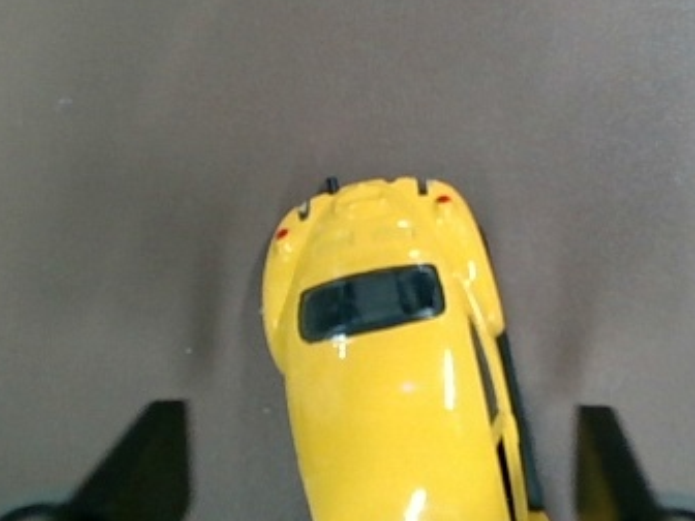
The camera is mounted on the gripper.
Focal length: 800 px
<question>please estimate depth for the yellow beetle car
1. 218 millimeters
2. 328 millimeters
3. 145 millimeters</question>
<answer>3. 145 millimeters</answer>
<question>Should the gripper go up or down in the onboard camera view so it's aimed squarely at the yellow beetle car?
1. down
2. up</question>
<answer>2. up</answer>
